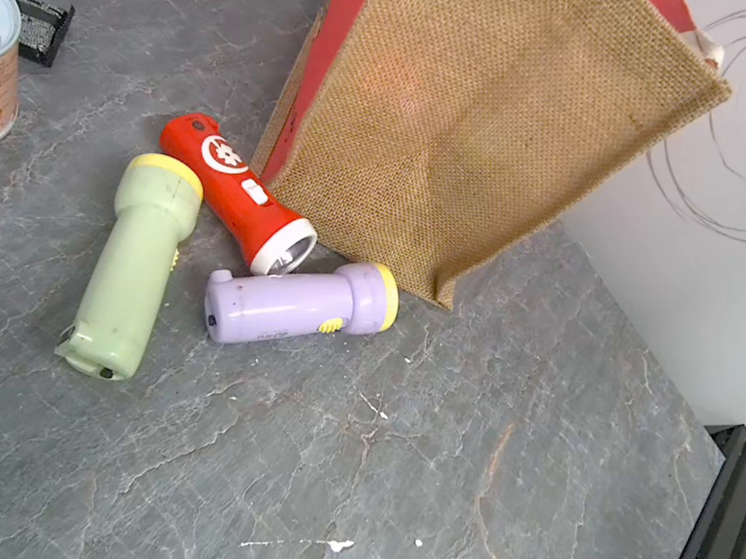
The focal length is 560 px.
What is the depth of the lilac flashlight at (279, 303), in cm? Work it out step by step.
Real span ≈ 12.3 cm
Edges: (204, 307), (397, 297)
Span in the image = √((397 - 204)² + (307 - 297)²) = 193 px
Distance = focal length × real span / span in the image = 560 × 12.3 / 193 = 35.7 cm
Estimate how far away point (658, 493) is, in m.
0.489
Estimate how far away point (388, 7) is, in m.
0.288
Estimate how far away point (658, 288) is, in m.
0.620
